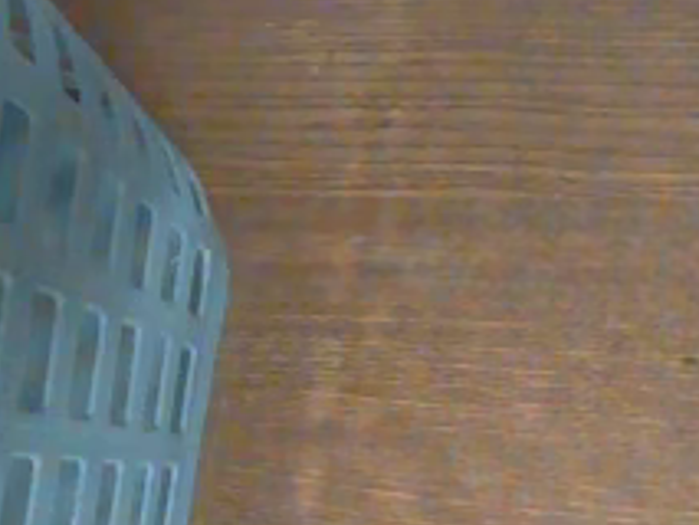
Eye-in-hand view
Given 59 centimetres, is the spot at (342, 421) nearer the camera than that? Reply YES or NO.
YES
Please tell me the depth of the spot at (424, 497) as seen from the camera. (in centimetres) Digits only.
35.3
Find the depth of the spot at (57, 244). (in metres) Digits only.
0.255
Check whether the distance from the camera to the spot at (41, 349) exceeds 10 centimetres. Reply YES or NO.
YES
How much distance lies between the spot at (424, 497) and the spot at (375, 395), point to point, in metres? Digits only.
0.039
